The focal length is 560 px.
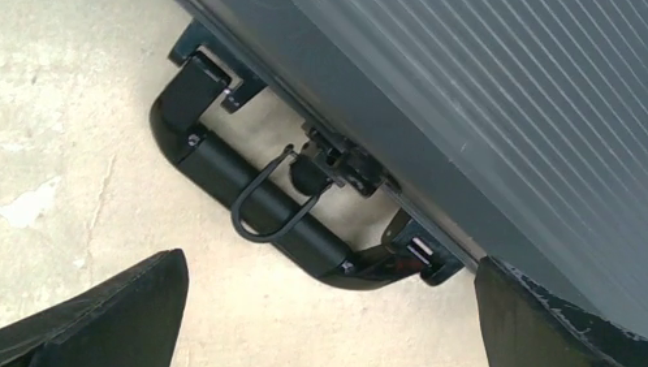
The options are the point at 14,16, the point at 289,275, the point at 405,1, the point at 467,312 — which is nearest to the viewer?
the point at 405,1

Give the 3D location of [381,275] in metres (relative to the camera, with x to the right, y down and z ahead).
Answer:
(0.028, 0.044, 0.270)

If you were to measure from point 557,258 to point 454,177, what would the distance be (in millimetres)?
51

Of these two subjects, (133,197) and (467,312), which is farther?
(467,312)

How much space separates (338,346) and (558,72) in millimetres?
194

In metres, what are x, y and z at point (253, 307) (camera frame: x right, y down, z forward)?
(-0.036, 0.064, 0.296)

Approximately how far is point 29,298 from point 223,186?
0.354 feet

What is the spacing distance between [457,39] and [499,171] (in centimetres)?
4.5

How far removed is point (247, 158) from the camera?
0.908 feet

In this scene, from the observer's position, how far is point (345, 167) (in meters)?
0.228

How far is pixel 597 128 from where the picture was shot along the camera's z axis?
190 mm

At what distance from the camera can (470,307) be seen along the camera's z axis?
32.2cm

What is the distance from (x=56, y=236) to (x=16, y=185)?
29 millimetres

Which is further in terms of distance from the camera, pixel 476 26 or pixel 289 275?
pixel 289 275

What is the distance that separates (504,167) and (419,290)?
147mm

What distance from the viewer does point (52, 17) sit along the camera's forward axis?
246 millimetres

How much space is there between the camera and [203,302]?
29.0cm

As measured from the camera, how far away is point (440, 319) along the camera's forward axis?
12.59 inches

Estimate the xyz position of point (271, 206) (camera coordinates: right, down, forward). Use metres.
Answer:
(-0.024, 0.010, 0.260)

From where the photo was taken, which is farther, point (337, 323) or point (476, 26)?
point (337, 323)

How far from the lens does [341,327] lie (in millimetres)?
309

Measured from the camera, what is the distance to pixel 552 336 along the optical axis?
0.090 meters

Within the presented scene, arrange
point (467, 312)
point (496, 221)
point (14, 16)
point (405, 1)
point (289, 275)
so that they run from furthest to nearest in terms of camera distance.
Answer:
1. point (467, 312)
2. point (289, 275)
3. point (14, 16)
4. point (496, 221)
5. point (405, 1)
